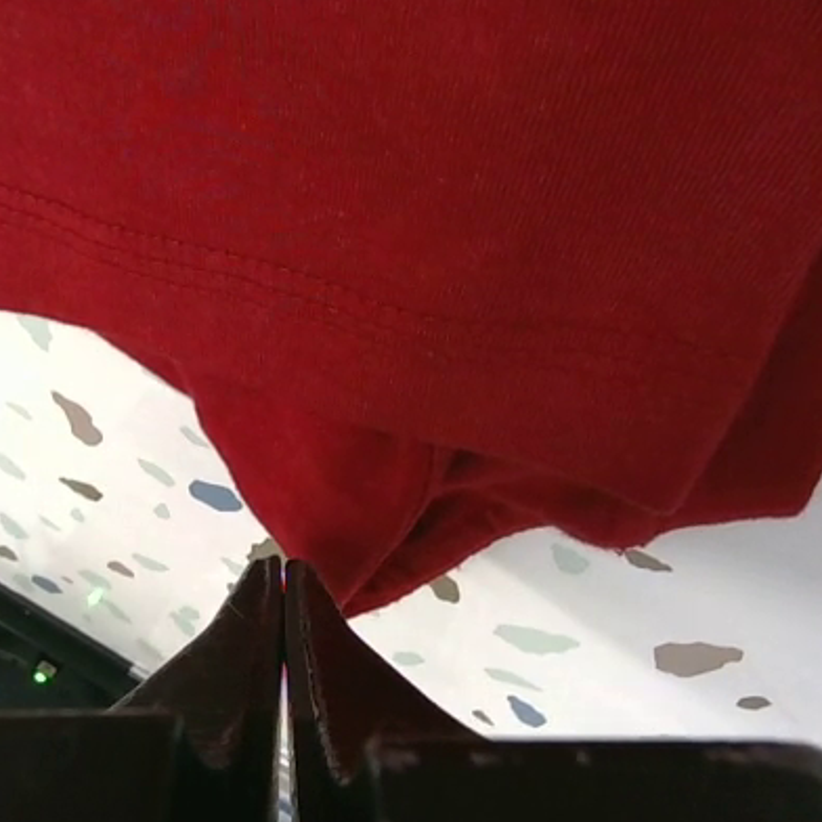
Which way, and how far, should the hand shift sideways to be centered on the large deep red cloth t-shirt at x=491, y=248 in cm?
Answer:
2.5 centimeters to the right.
